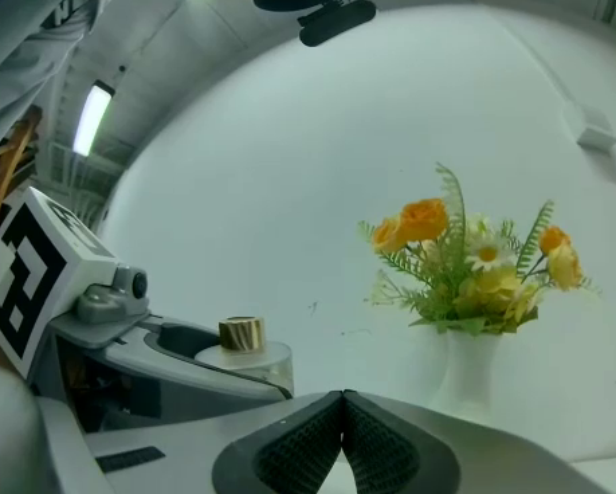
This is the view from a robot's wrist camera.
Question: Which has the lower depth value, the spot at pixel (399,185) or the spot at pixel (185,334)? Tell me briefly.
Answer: The spot at pixel (185,334), by the look of it.

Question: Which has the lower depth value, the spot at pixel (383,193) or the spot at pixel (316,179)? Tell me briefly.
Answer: The spot at pixel (383,193), by the look of it.

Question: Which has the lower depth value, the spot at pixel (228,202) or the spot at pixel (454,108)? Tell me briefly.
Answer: The spot at pixel (454,108), by the look of it.

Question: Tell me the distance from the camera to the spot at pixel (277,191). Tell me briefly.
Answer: Somewhere near 43.9 cm.

